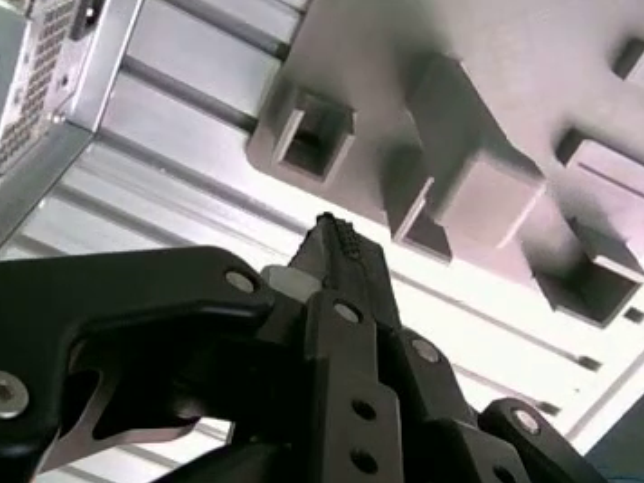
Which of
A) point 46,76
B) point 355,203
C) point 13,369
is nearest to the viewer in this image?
point 13,369

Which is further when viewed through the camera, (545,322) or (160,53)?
(545,322)

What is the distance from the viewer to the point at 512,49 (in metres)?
0.347

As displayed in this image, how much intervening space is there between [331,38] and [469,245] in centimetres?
13.1

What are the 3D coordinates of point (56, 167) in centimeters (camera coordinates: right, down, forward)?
(-11.7, -3.3, 31.6)

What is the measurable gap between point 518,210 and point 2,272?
0.573 ft

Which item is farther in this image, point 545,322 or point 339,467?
point 545,322

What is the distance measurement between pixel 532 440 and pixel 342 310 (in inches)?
1.52

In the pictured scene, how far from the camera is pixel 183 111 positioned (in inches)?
14.45

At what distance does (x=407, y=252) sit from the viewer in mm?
402

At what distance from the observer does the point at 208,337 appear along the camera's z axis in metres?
0.112

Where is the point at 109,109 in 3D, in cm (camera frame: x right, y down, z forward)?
(-10.8, -6.7, 36.6)

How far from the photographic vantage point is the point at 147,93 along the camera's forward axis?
1.189 ft

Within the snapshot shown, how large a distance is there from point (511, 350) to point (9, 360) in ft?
1.271

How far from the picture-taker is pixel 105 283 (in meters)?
0.101

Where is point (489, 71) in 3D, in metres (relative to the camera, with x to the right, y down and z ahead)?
(0.079, -0.080, 0.352)

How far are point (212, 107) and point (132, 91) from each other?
0.040 meters

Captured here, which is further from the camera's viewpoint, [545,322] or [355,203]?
[545,322]

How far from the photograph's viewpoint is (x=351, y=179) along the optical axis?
0.377 m

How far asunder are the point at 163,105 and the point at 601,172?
0.221 metres

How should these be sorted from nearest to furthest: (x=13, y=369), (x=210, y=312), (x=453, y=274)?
(x=13, y=369) < (x=210, y=312) < (x=453, y=274)

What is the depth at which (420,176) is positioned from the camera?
0.347m

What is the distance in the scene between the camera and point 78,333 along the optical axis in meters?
0.089
